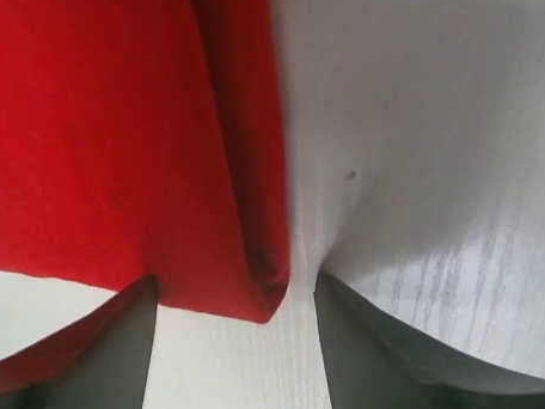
Work out how far the spot at (233, 262) is from the camera's viewpoint. (in centimeters) A rough figure will do. Return JSON.
=> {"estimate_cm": 13}
Tell me the distance between the spot at (23, 166) and the spot at (233, 262). (in centimeters) A rough figure will do. Return JSON.
=> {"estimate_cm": 7}
Can you tell how far the spot at (483, 269) is from the camera? (in centimeters) A rough figure will do. Return JSON.
=> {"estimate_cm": 13}
Is the spot at (255, 47) nearer the camera than the spot at (23, 166) is? Return JSON.
=> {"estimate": true}
